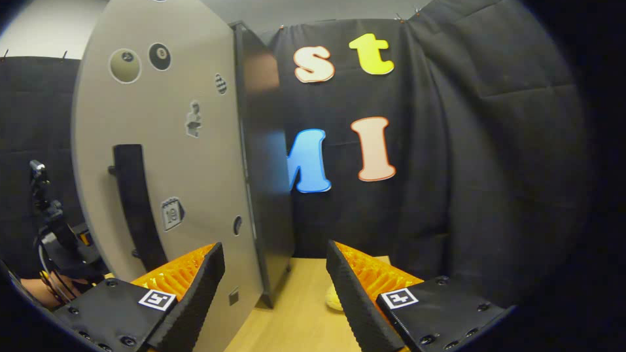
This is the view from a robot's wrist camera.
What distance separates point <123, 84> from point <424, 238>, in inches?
Approximately 43.4 in
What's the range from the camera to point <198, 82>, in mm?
Approximately 272 mm
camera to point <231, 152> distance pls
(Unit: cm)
Approximately 38.0 cm
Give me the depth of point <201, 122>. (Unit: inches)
Approximately 11.3 in
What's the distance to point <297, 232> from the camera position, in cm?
Approximately 93.1 cm
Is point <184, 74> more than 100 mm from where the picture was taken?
Yes
